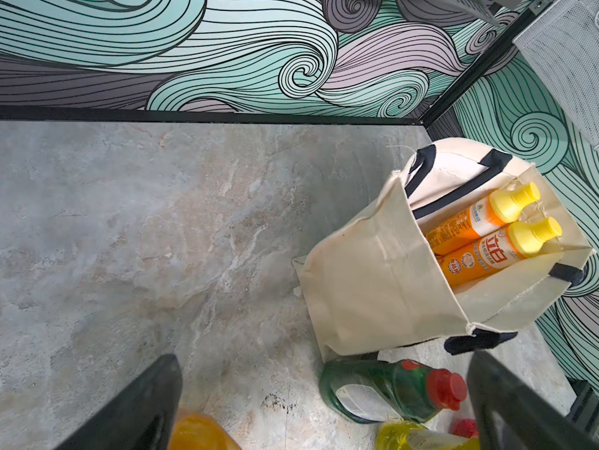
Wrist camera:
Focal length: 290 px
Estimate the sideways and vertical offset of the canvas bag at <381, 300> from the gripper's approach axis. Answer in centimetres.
Right 6.2 centimeters / down 14.2 centimeters.

